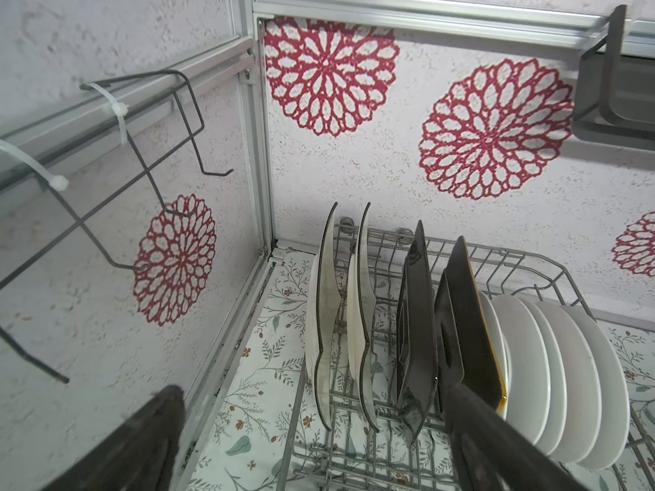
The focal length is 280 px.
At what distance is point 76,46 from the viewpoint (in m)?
0.193

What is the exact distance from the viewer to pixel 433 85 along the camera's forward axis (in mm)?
409

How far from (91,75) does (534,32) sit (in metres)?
0.457

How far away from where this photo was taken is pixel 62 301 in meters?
0.223

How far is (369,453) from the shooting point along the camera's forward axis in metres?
0.377

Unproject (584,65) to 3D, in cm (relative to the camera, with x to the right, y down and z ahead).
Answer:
(29.9, -19.6, 33.1)

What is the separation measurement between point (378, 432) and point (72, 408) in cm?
34.8

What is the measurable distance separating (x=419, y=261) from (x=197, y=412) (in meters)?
0.382

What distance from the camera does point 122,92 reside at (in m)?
0.207

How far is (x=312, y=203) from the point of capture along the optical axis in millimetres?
590

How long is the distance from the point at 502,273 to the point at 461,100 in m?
0.353

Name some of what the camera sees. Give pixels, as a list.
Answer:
- black wire holder (152,178)

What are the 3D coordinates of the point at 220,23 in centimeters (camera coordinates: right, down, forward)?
(-14.1, -27.2, 35.2)

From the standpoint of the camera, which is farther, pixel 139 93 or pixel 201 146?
pixel 201 146

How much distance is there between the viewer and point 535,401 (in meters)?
0.303

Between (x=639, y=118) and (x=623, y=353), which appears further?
(x=623, y=353)

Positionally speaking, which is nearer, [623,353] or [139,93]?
[139,93]

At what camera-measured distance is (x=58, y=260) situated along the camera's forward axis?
0.699 ft
